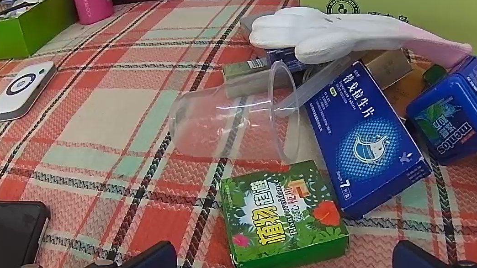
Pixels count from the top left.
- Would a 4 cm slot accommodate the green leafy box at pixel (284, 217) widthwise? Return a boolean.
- false
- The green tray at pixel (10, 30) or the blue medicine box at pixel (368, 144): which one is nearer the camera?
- the blue medicine box
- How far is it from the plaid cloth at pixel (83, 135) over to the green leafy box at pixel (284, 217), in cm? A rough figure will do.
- 20 cm
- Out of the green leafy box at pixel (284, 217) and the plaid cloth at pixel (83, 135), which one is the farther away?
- the plaid cloth
